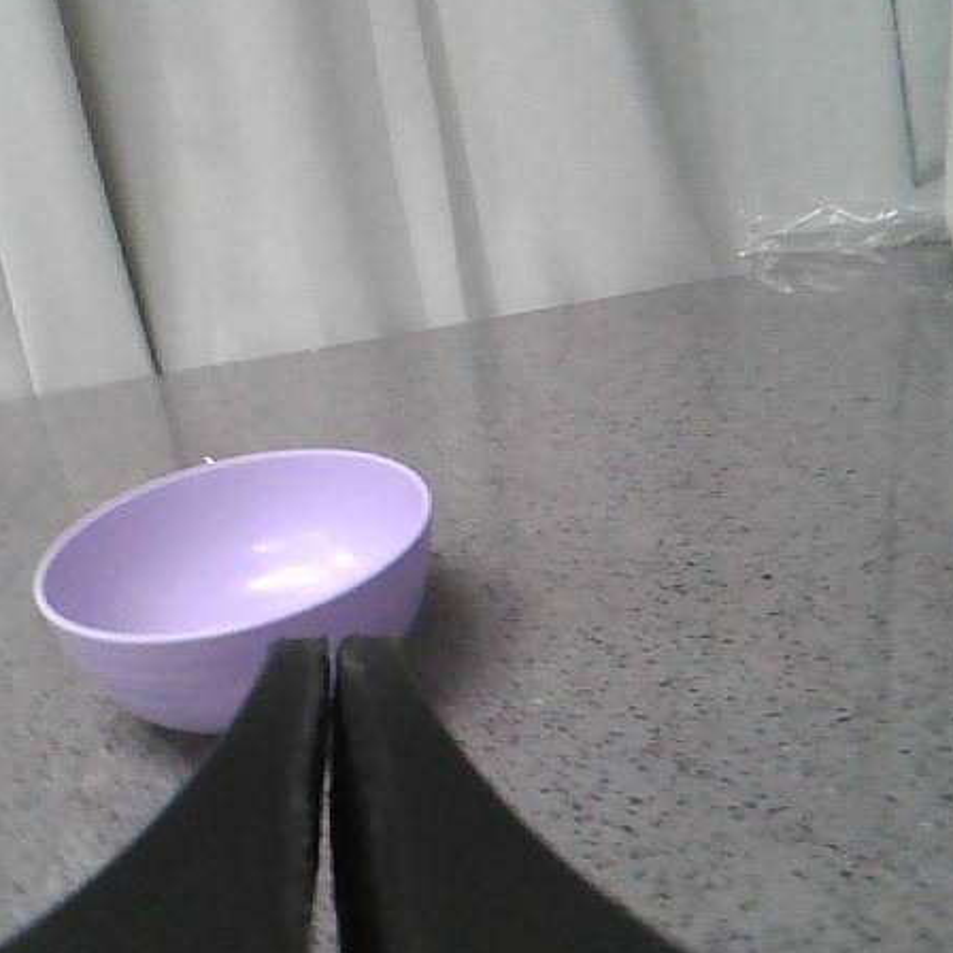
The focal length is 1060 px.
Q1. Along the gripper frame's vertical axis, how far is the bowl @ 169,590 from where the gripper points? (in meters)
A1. Move the gripper 0.115 meters down.

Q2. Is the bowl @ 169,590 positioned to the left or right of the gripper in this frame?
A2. Looks like left.

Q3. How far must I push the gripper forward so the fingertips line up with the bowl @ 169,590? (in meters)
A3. Close to 0.243 meters.

